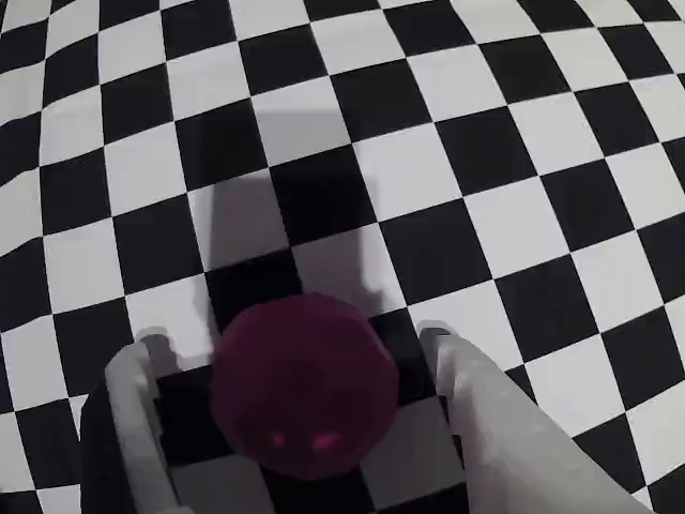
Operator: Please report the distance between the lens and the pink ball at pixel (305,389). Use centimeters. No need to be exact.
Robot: 9 centimeters
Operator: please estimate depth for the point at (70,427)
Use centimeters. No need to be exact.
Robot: 11 centimeters
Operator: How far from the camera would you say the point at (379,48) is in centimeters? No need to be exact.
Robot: 15 centimeters
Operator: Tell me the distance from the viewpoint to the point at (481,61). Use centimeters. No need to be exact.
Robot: 15 centimeters
